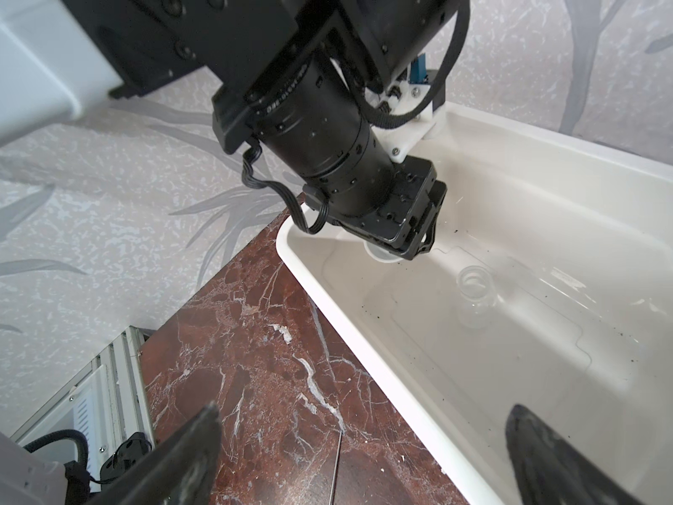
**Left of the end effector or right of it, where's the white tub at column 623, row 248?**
right

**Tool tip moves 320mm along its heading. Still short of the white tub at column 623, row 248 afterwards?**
no

